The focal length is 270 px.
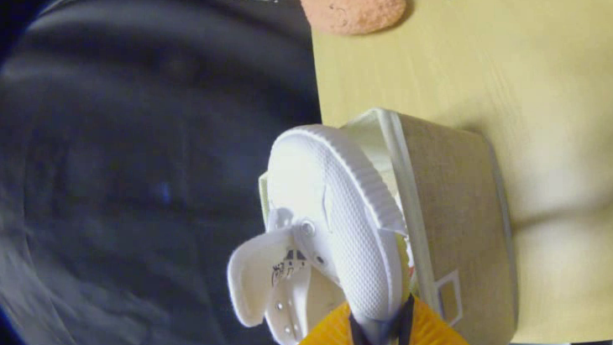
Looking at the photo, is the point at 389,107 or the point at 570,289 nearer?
the point at 570,289

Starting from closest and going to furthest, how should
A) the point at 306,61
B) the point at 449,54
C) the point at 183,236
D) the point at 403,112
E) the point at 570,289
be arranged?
the point at 570,289 → the point at 449,54 → the point at 403,112 → the point at 183,236 → the point at 306,61

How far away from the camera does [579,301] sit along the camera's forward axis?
7.08 inches

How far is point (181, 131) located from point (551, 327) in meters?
0.799

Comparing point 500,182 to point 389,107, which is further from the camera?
point 389,107

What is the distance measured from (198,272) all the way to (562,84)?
2.438 ft

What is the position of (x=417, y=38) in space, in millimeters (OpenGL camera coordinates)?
(171, 275, -399)

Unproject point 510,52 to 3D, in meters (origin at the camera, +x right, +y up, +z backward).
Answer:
(0.258, 0.204, -0.267)

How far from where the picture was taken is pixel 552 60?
0.216 meters

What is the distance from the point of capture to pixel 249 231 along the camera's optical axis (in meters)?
0.625

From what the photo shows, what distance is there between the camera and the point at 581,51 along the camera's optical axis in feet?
0.578

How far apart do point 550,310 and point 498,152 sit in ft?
0.911

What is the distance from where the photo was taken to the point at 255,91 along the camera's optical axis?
673mm

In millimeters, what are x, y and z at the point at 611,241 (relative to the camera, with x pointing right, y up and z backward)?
(344, -82, -157)

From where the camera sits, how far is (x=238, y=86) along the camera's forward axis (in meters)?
0.650

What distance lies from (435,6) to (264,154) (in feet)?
1.703

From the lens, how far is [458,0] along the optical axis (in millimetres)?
315

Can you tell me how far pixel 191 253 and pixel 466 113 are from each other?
1.967 ft

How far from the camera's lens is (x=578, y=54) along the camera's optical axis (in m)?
0.181

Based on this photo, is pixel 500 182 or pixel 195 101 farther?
pixel 195 101

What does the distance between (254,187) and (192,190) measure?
0.149 m

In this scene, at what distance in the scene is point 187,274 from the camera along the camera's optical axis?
526mm

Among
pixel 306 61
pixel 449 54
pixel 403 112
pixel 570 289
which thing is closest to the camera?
pixel 570 289
